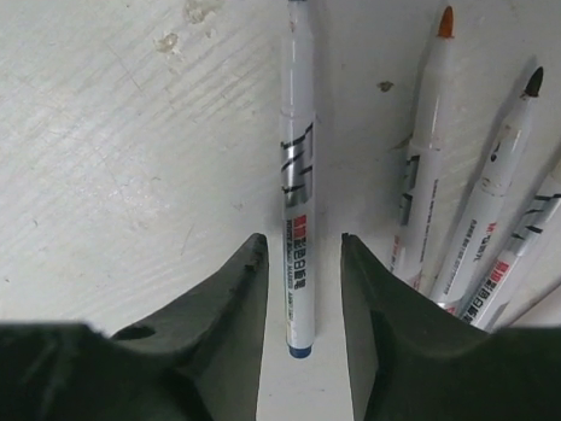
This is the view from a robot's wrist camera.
(1) What's the as-the-crow-flies distance from the point at (544,64) to the point at (356,241)? Report lengths in cm.
Solution: Around 6.8 centimetres.
(2) What's the as-the-crow-flies distance from the point at (185,58) to the point at (83,68)? Report lengths in cm.
Solution: Around 3.0 centimetres.
(3) What's the as-the-crow-flies distance from the point at (249,304) to the point at (51,79)? Report lengths in cm.
Solution: Around 9.1 centimetres.
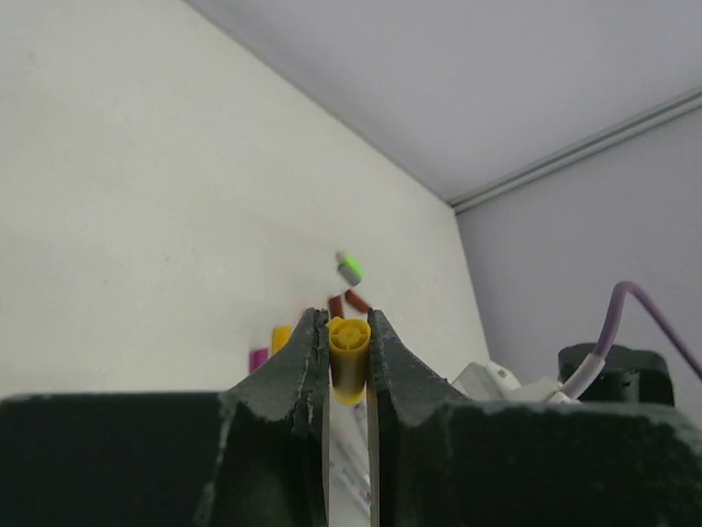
(4) What's the as-the-crow-flies distance from the point at (306,283) to the point at (276,276)? Report lengths in cm.
Solution: Around 4.1 centimetres.
(5) What's the as-the-crow-flies distance from the point at (51,259) to the point at (636,154)? Report lengths in cm.
Solution: Around 87.9 centimetres.
(6) What's the as-the-crow-flies distance from the point at (361,474) to the point at (494,291)? Report lengths in cm.
Solution: Around 54.6 centimetres.
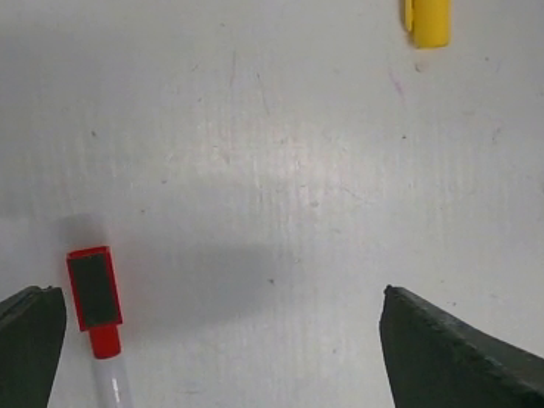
(7) What's the as-the-crow-flies distance from the point at (325,108) to the point at (385,19)? Report lengths in cm.
Solution: Around 3.6 centimetres.
(8) What's the as-the-crow-flies distance from the point at (373,214) to the point at (376,97)? Report lengths in cm.
Solution: Around 4.0 centimetres.
(9) What's the as-the-crow-flies distance from the point at (451,2) to the point at (503,304)? Report lengths in cm.
Solution: Around 11.1 centimetres.
